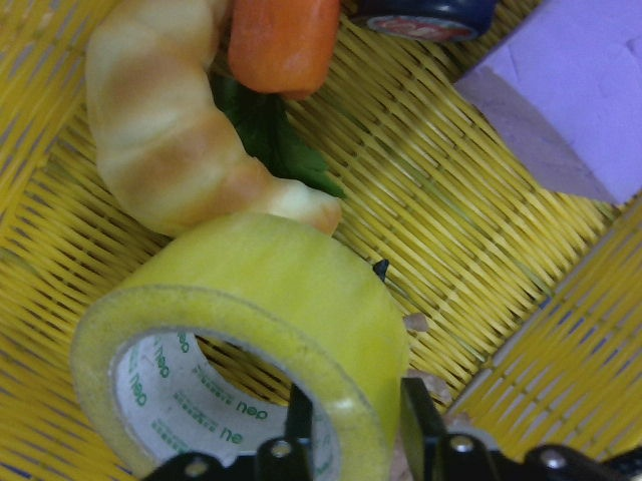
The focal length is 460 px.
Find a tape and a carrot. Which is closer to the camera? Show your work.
Tape: pixel (252, 292), depth ≈ 12.6 cm
Carrot: pixel (281, 40), depth ≈ 15.6 cm
Comparison: 12.6 < 15.6
Answer: tape
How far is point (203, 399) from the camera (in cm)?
19.5
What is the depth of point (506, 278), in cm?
21.2
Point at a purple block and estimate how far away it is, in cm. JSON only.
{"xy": [572, 101], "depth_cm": 14.1}
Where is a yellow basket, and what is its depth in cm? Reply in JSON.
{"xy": [452, 220], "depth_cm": 20.6}
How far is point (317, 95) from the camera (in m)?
0.19
